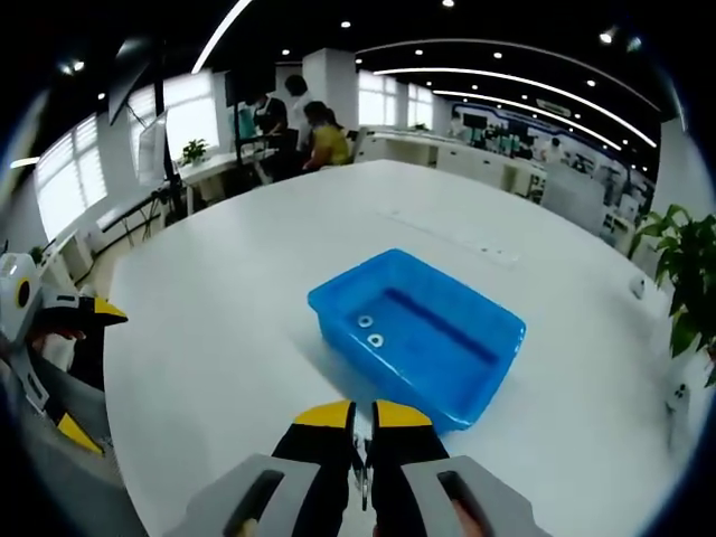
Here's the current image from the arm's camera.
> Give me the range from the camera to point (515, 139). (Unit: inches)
Estimated at 124 inches.
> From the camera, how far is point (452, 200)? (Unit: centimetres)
It's roughly 57 centimetres from the lens.
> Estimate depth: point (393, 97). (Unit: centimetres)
Looks like 397 centimetres.
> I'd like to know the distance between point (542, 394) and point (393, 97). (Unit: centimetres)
roughly 572 centimetres
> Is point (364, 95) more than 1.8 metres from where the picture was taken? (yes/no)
Yes
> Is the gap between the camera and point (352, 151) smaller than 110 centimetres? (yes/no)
No
